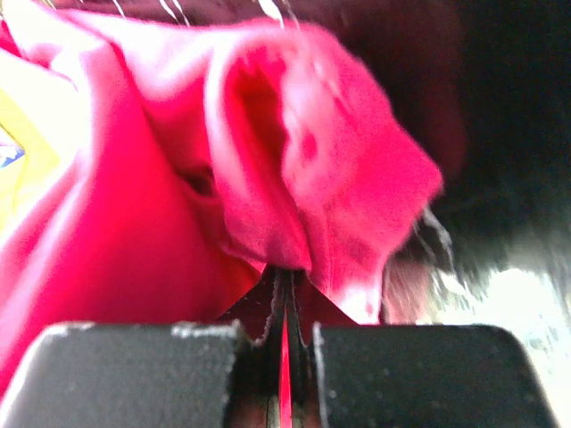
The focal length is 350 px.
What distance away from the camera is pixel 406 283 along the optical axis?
3.87 inches

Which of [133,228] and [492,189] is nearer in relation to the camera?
[492,189]

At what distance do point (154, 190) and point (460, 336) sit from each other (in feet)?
0.293

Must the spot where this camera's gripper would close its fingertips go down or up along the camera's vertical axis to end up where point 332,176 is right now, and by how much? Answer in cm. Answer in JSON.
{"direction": "up", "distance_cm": 2.8}

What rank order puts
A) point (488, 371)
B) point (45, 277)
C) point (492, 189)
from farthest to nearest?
point (45, 277)
point (492, 189)
point (488, 371)

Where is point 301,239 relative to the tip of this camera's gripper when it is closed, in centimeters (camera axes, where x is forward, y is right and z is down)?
(-5.2, 0.5, -1.3)

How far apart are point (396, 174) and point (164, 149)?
7.0 cm

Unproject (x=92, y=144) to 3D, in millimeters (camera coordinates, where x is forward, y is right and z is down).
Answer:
(90, -51, -19)

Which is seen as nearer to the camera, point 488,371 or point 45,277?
point 488,371

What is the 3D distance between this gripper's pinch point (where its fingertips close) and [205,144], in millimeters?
69

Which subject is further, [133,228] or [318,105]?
[133,228]

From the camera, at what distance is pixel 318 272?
0.345 feet

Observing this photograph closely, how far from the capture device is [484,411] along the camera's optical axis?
0.029 m

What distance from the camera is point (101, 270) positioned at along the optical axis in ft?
0.283

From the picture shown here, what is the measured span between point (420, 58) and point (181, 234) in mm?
82

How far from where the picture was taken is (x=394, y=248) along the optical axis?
0.088 meters

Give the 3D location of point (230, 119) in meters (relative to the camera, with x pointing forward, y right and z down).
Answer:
(0.080, -0.013, -0.023)

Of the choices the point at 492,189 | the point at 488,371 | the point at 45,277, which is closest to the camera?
the point at 488,371

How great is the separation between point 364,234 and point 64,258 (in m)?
0.071

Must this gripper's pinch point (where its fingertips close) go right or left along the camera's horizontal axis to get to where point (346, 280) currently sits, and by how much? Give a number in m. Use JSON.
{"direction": "right", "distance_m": 0.019}

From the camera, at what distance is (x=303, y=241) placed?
98 mm

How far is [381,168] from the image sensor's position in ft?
0.229

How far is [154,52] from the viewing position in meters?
0.089

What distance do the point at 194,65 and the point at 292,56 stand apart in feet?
0.094

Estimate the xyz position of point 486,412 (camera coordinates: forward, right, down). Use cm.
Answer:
(2.9, 1.7, 1.6)

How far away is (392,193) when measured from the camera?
73 mm

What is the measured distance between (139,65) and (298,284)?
0.077 meters
